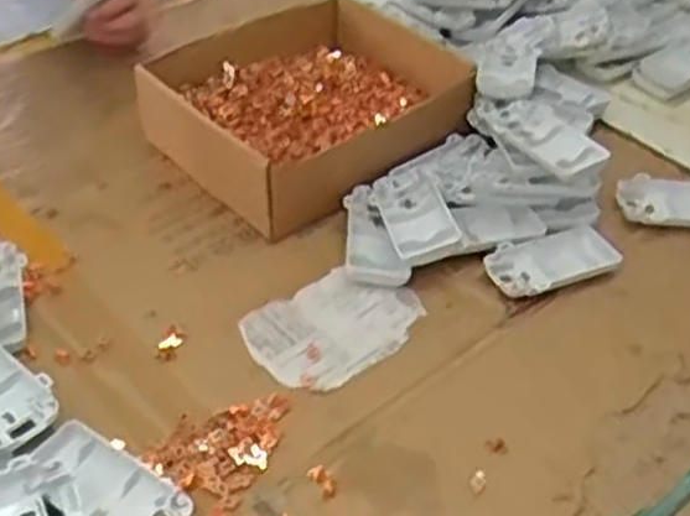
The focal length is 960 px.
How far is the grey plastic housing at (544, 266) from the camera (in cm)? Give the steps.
Opposite edges: (490, 279), (614, 247)
Real size ≈ 9.2 cm
Size in pixels = √((614 - 490)² + (279 - 247)²) = 128 px
Distance = focal length × real size / size in pixels = 960 × 9.2 / 128 = 69.0 cm
